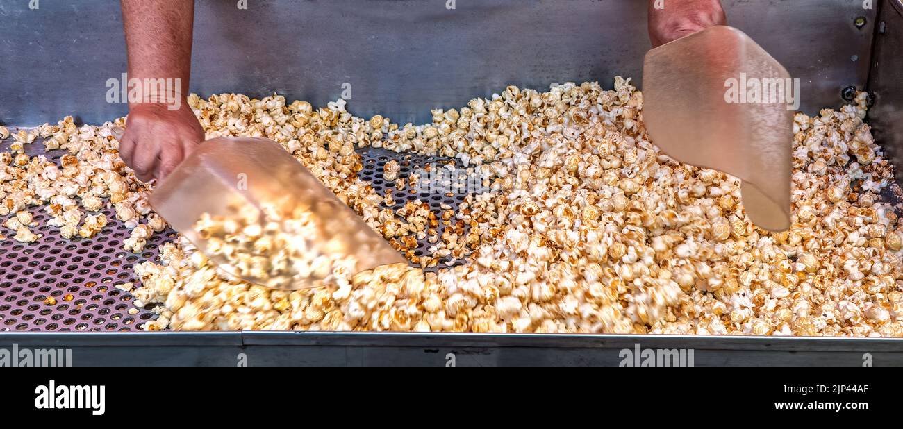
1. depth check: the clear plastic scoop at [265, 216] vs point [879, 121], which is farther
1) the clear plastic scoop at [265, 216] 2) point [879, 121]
2)
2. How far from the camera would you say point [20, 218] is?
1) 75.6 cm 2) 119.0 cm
2)
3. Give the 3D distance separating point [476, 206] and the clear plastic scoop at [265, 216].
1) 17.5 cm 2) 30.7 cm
2)
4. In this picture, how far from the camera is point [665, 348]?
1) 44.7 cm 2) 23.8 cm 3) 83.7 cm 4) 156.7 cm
3)
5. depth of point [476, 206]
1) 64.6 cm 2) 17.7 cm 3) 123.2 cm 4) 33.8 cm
3)
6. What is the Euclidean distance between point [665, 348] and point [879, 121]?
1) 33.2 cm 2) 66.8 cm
2)
